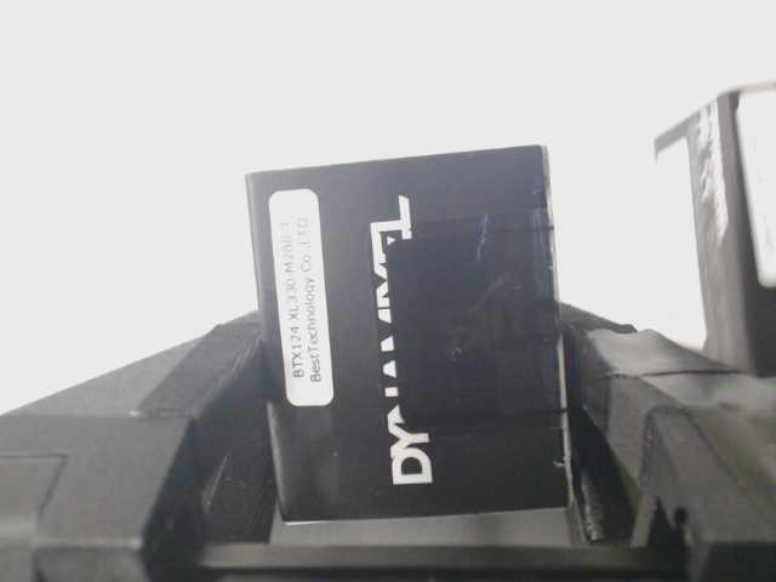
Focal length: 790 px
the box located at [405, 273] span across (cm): 5
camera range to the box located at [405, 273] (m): 0.12
